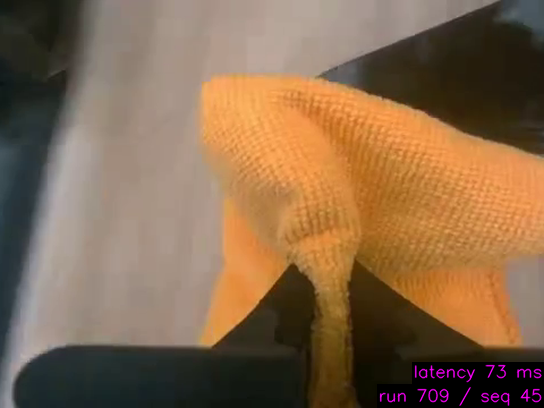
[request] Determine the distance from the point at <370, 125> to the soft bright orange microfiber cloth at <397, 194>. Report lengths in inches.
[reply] 0.8 inches.
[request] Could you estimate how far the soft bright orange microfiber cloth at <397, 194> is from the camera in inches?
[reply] 3.8 inches.
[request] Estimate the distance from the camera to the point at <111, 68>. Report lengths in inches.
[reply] 6.3 inches.
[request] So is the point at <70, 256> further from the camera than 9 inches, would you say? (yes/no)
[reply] No.
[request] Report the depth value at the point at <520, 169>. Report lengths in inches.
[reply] 3.7 inches.
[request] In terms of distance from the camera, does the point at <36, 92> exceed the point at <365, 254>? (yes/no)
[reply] Yes.
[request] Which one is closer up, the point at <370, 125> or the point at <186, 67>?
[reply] The point at <370, 125>.
